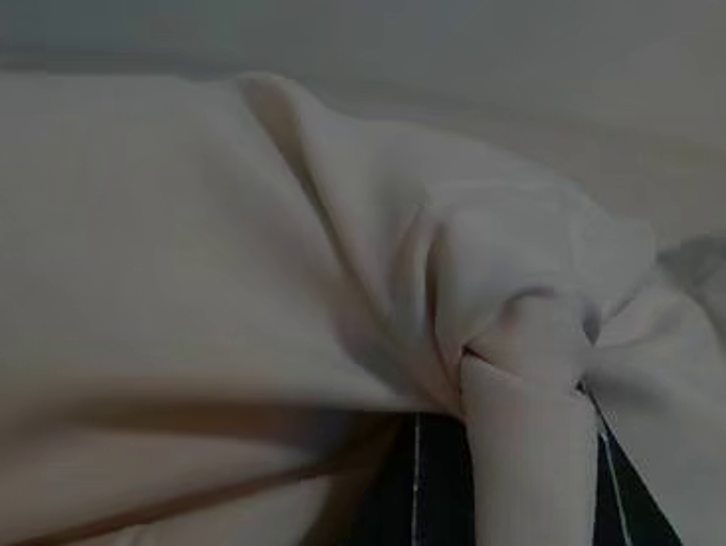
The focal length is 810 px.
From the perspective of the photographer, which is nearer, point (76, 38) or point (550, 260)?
point (550, 260)

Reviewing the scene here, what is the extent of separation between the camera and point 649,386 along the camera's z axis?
0.366ft

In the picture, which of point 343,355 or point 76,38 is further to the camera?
point 76,38

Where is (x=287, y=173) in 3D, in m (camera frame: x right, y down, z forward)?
(-0.010, -0.014, 0.113)

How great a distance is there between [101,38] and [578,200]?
90.0cm

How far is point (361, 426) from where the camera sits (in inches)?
3.80

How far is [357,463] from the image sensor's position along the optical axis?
96mm

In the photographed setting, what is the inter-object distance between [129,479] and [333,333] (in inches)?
1.10

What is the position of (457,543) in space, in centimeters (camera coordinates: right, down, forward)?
(0.9, 2.4, 7.1)

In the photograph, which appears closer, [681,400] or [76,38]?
[681,400]

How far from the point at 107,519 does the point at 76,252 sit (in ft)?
0.104

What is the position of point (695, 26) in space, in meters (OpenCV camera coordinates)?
(0.385, -0.286, 0.911)

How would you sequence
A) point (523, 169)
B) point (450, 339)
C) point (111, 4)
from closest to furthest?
point (450, 339)
point (523, 169)
point (111, 4)

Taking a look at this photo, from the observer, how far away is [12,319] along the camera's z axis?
9.3cm

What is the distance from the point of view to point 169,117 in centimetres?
12.1

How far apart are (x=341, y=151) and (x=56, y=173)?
3.7 centimetres

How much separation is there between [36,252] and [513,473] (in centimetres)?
6.2

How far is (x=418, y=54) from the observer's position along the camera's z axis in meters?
0.944

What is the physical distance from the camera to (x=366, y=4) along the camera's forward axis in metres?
0.911

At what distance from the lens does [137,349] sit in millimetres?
93

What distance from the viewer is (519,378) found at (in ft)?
0.262

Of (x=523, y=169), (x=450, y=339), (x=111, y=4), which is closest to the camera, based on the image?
(x=450, y=339)
